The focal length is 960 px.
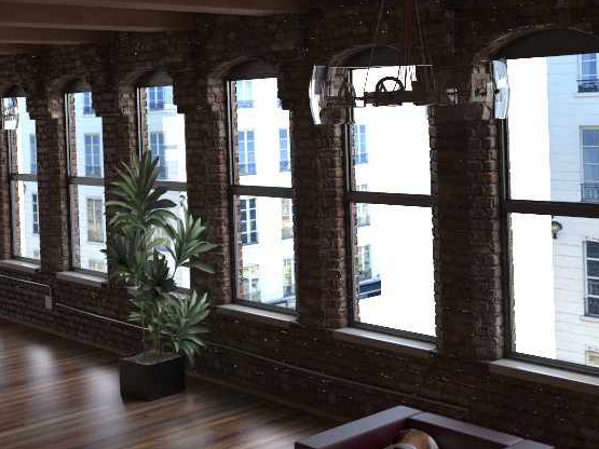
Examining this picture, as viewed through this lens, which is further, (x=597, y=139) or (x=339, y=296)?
(x=339, y=296)

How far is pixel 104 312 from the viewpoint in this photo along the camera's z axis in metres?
10.0

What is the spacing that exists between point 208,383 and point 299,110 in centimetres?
269

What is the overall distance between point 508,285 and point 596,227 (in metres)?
0.78

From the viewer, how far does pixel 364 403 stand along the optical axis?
7292 millimetres

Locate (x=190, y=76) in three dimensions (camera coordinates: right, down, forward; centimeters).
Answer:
(-96, -130, 833)

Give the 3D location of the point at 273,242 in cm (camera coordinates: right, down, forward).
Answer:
(-22, 15, 815)

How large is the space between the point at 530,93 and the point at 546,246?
99 cm

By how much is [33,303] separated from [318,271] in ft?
16.2

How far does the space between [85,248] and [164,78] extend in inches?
95.4

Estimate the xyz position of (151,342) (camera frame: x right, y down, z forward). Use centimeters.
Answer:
(-143, 113, 941)

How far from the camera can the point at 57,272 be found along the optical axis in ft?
35.3

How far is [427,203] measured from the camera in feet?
22.4

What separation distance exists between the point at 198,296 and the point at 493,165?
3.46 metres

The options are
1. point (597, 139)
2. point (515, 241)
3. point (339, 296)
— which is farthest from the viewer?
point (339, 296)

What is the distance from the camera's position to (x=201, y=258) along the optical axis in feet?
28.4

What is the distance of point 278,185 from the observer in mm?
8061

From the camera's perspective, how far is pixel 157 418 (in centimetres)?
773

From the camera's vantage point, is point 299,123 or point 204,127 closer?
point 299,123

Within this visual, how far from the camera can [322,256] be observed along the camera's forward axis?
748cm

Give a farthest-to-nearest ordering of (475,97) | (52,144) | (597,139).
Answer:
(52,144) > (597,139) > (475,97)

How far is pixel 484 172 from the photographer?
629cm
